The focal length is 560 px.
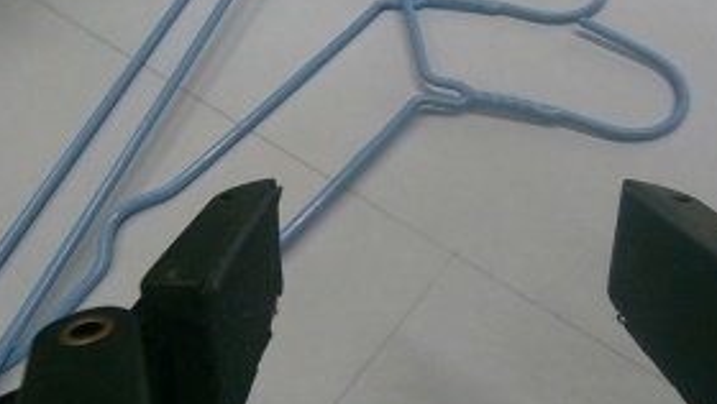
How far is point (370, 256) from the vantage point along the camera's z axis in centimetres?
18.5

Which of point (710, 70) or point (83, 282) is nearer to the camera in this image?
point (83, 282)

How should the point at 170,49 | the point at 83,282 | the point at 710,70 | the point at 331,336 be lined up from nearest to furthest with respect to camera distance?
the point at 331,336 < the point at 83,282 < the point at 710,70 < the point at 170,49

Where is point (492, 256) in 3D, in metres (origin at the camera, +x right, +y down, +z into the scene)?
(0.044, 0.018, 0.179)

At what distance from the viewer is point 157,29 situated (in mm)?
266

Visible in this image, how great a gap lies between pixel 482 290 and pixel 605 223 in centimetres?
4.8

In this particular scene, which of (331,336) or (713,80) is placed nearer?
(331,336)

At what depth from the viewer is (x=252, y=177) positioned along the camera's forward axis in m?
0.21

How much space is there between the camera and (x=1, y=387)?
17.7cm

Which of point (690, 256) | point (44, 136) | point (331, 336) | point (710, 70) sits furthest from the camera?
point (44, 136)

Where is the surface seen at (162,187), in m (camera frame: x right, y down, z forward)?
(-0.071, -0.005, 0.208)

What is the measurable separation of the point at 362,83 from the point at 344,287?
3.63 inches

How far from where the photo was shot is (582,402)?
0.15m

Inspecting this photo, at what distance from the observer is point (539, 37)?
0.766ft

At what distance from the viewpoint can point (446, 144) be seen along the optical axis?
20.6 centimetres

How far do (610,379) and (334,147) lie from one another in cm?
12.3

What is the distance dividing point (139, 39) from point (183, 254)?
0.722 feet

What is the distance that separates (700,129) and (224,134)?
0.594 ft

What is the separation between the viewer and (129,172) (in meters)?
0.22

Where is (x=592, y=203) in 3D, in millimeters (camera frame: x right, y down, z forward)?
(80, 0, 185)

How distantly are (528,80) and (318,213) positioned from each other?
10.1cm

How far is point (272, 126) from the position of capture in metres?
0.22

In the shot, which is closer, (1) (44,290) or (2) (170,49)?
(1) (44,290)
